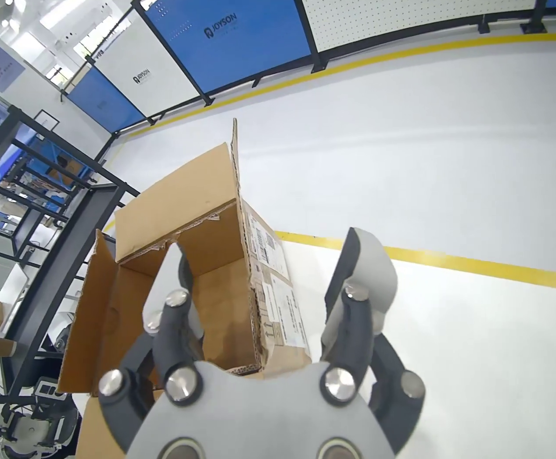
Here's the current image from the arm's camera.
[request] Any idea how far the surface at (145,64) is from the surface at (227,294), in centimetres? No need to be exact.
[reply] About 300cm.
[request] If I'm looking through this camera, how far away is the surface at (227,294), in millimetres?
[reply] About 422mm.
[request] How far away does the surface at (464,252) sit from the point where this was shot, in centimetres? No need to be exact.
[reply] About 81cm.
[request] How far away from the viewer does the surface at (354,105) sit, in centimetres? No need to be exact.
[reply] About 142cm.
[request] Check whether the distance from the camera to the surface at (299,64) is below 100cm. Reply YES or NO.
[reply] NO.
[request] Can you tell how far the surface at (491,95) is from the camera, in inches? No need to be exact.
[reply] About 40in.
